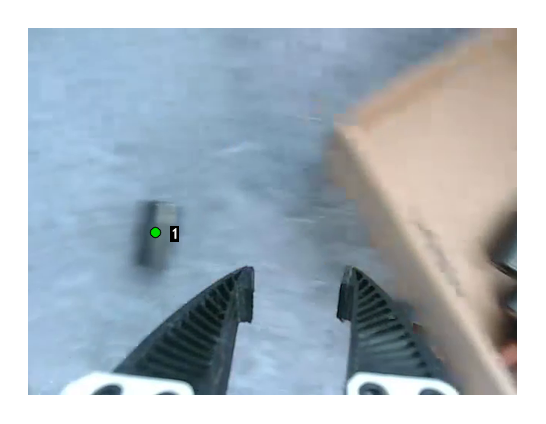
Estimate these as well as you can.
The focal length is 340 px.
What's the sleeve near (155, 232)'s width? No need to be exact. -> about 1 in
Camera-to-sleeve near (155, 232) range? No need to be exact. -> about 7 in
